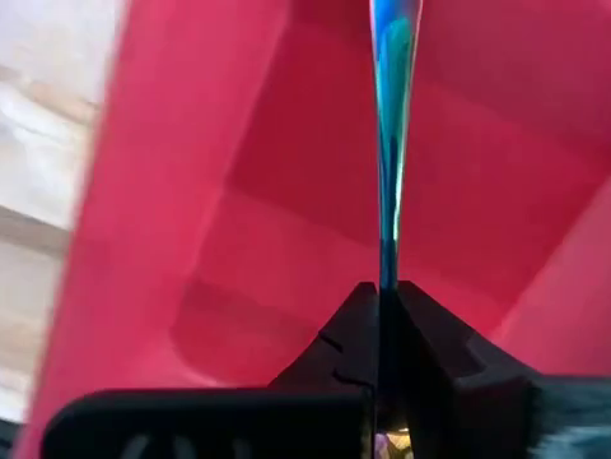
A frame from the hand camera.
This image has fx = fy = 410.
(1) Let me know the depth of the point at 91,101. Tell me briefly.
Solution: 122 mm or so.
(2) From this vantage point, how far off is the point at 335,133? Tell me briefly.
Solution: 120 mm, roughly.
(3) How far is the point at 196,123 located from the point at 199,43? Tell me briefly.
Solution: About 21 mm.
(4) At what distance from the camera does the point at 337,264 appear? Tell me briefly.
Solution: It's 136 mm away.
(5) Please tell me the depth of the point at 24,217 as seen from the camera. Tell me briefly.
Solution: Close to 138 mm.
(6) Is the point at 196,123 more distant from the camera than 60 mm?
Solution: yes
